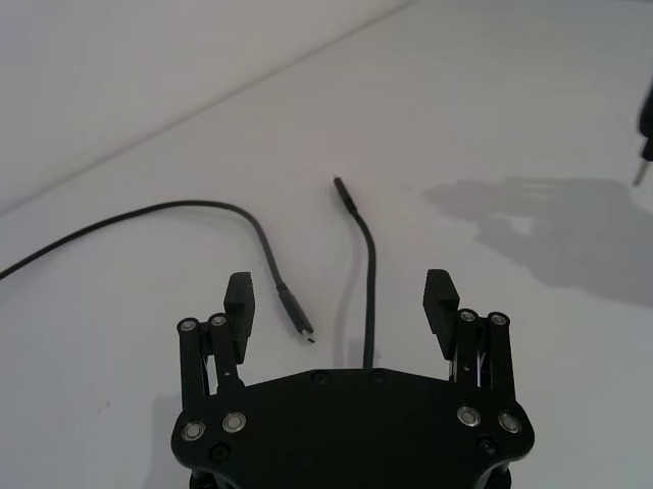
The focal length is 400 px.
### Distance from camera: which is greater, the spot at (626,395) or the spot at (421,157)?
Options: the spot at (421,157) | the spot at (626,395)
the spot at (421,157)

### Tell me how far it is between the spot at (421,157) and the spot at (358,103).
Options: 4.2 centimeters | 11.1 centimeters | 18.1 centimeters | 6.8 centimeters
11.1 centimeters

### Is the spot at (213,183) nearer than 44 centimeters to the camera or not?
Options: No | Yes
Yes

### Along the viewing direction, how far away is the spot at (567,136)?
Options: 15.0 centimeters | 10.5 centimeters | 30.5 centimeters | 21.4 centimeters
30.5 centimeters

